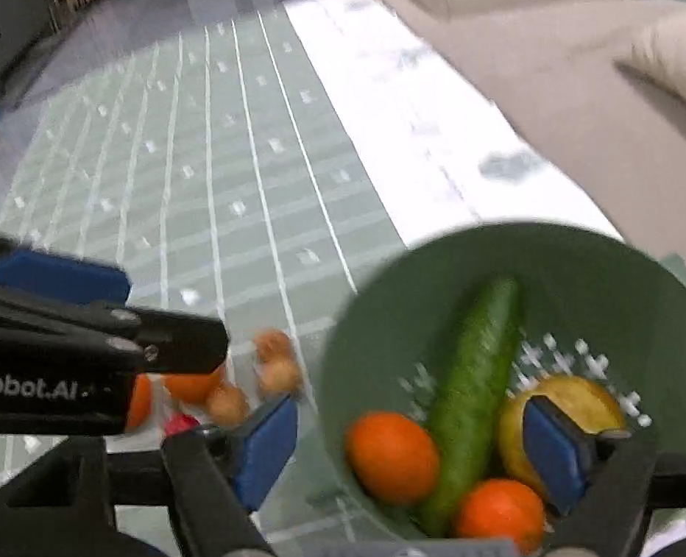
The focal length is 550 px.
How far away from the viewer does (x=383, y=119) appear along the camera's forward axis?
567mm

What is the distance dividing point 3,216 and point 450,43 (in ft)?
2.081

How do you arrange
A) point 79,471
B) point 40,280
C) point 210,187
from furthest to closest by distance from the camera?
1. point 210,187
2. point 40,280
3. point 79,471

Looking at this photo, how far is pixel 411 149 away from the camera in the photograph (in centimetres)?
51.6

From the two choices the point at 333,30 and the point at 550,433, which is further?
the point at 333,30

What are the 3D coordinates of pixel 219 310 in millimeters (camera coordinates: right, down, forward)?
(-94, 24, 414)

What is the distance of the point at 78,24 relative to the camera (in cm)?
327.0

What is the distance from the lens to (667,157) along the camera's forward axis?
0.433 metres

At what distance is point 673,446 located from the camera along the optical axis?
231mm

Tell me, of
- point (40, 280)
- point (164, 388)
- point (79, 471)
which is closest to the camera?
point (79, 471)

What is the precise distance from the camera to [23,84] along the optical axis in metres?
2.514

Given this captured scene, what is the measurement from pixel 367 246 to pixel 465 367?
6.96 inches

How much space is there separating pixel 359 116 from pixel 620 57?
314 mm

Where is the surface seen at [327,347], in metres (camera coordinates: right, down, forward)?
(-0.008, 0.033, 0.265)

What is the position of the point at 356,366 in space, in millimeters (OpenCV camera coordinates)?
(7, 46, 284)

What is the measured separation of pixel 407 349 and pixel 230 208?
0.842 ft

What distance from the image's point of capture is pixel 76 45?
2829mm

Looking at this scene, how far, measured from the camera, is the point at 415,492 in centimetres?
23.5

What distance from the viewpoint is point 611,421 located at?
0.759 feet

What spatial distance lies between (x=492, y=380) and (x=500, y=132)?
320mm

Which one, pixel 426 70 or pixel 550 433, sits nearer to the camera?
pixel 550 433

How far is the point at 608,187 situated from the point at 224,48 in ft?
2.158

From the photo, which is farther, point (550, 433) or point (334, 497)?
point (334, 497)
